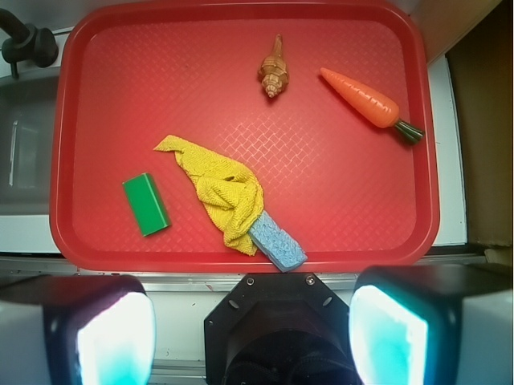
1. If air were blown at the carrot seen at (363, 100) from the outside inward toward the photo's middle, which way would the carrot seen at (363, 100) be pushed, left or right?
left
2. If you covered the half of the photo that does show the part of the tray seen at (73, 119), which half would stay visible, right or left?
right
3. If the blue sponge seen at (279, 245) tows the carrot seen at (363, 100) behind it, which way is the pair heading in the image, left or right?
left
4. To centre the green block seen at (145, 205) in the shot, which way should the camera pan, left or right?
left
